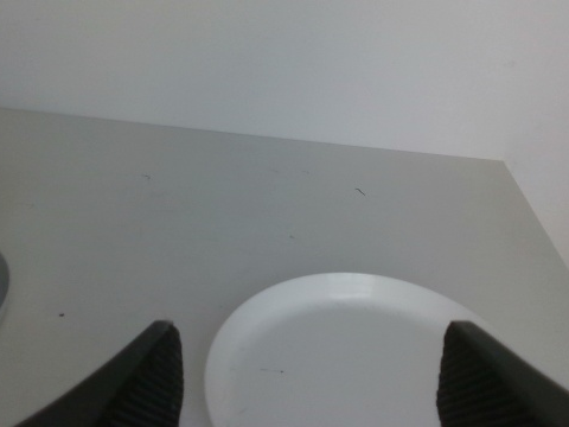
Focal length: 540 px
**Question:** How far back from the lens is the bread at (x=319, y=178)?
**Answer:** This photo doesn't show any bread.

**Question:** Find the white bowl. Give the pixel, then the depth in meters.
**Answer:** (x=346, y=356), 0.346 m

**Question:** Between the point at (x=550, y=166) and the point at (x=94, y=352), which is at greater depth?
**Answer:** The point at (x=550, y=166).

